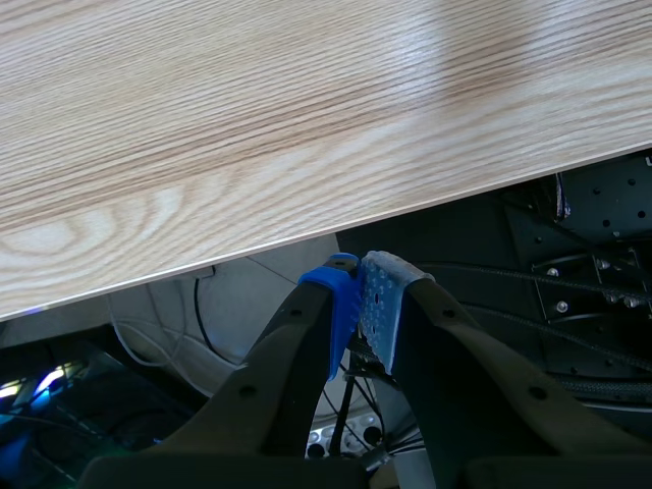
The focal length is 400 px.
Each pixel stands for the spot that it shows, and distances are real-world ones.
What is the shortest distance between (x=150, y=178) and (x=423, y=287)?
13.3 cm

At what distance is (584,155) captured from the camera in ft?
0.492

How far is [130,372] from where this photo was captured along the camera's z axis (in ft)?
2.738

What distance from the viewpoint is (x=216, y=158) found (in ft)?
0.547

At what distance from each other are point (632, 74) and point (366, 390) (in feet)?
2.388

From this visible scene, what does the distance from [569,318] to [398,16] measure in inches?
11.82

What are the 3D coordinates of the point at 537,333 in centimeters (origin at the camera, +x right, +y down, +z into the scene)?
(18.8, 7.3, 35.9)

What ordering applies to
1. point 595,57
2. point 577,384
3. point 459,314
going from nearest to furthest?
point 459,314 → point 595,57 → point 577,384

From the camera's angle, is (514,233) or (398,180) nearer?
(398,180)

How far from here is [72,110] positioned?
0.175 metres

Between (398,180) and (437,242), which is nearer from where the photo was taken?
(398,180)

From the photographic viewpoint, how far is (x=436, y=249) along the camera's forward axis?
375 mm

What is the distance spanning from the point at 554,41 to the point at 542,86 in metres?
0.018

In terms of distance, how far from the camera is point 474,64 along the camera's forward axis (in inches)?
6.13

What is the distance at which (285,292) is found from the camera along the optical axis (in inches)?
35.60

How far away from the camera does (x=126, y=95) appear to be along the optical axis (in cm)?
17.2

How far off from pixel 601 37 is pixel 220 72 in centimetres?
15.0

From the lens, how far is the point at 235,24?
0.549ft

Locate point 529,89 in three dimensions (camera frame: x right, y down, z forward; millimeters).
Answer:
(77, -63, 153)

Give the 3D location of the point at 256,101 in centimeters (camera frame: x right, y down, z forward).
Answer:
(-3.0, -6.3, 16.5)

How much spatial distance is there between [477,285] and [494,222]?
0.198ft

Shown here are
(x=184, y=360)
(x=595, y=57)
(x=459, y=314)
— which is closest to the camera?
(x=459, y=314)

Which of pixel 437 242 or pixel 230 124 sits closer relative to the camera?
pixel 230 124
